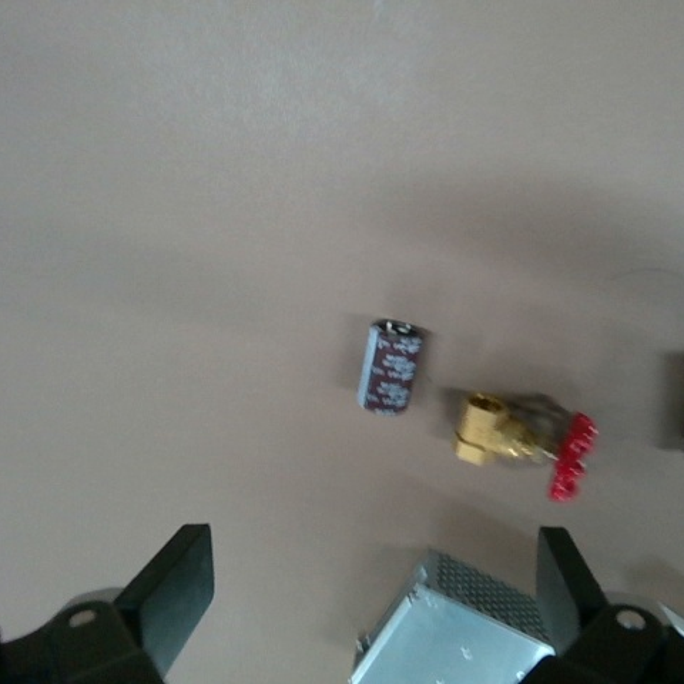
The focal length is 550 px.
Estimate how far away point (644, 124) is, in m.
0.274
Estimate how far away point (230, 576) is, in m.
0.386
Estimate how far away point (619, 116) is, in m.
0.274
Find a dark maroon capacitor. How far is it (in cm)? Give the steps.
Pixel: (394, 342)
Endpoints: (380, 414), (399, 320)
Apparent span = √((399 - 380)² + (414 - 320)²) = 96 px
Actual span ≈ 5.3 cm
Distance from the camera = focal length · actual span / apparent span = 550 · 5.3 / 96 = 30.4 cm
